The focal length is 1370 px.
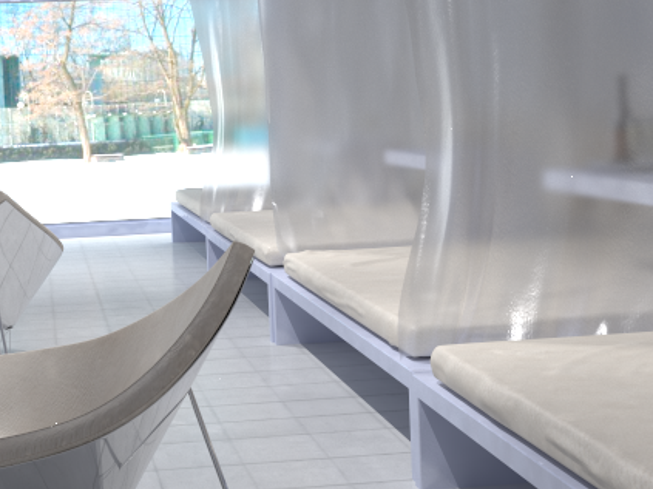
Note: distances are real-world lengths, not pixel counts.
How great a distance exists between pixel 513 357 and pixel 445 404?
0.67 feet

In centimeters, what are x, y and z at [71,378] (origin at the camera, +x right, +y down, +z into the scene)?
(-58, 31, 309)

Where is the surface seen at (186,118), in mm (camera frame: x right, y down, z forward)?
(-1287, -1160, 12474)

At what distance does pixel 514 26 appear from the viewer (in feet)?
12.1

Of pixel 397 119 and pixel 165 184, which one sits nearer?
pixel 397 119

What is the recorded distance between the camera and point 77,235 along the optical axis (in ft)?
35.3

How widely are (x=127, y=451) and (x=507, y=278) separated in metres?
1.56

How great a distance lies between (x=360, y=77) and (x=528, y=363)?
2.78m

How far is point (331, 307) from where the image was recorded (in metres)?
4.85

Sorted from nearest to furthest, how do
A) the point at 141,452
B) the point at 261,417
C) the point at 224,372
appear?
the point at 141,452
the point at 261,417
the point at 224,372

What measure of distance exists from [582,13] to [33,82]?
9131mm

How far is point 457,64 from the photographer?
3.60 meters

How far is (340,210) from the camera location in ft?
19.3

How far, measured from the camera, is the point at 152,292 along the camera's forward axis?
24.7 feet

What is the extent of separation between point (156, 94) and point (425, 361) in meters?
8.90

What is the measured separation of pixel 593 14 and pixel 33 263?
7.67ft

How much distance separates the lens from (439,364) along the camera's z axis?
11.4ft

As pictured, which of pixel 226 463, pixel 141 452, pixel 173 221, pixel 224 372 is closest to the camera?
pixel 141 452

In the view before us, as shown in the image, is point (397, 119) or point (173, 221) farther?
point (173, 221)

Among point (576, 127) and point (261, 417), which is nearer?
point (576, 127)

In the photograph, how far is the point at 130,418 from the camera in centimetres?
240

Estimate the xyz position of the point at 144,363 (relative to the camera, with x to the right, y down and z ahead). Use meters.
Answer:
(-0.40, 0.26, 2.97)

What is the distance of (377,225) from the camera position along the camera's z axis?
5.96 m
